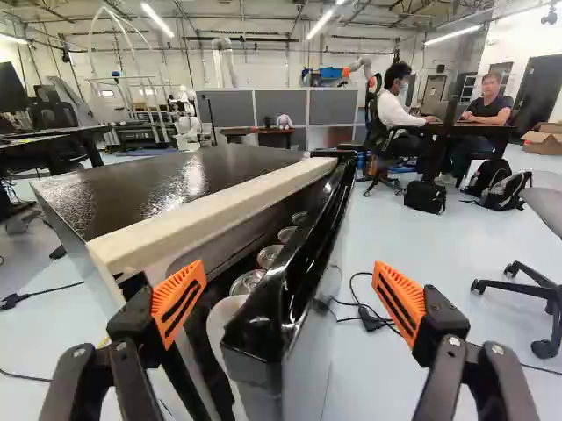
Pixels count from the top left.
- Based on this photo, what's the distance between the point at (130, 138) and the fridge door seen at (273, 329), in metres?
- 6.40 meters
- Based on this photo, what's the distance between the point at (248, 10) and the point at (170, 241), in metres?
- 7.82 meters
- Based on this photo, what's the distance between the point at (130, 127) and the point at (184, 114), in metres?
- 3.57 meters
- Based on this photo, what's the distance between the point at (392, 266) and the point at (182, 209), in metres?
- 1.39 meters
- So how far away from us is the fridge door seen at (273, 329) in this picture, in metres?
- 0.12 meters
- Which of the point at (130, 138) or the point at (184, 114) is the shorter distance from the camera?
- the point at (184, 114)
- Quick one: depth of the point at (248, 10), in metres?
- 5.52 meters
